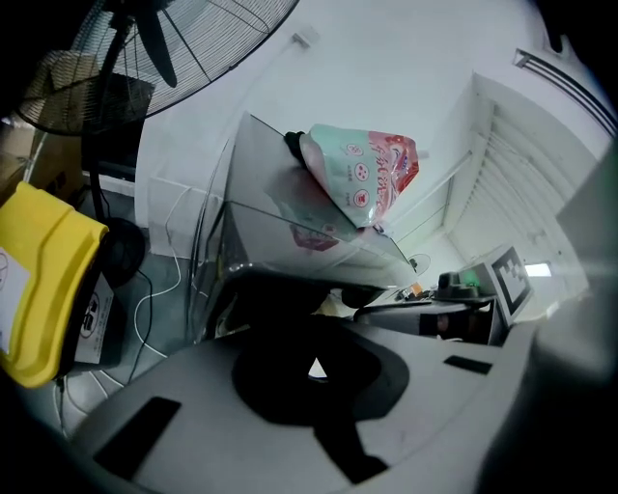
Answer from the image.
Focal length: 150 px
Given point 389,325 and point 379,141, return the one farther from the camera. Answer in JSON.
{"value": "point 379,141"}
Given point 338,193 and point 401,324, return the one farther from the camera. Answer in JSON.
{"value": "point 338,193"}
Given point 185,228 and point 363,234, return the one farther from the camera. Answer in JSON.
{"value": "point 185,228"}
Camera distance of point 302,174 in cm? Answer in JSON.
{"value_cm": 18.7}
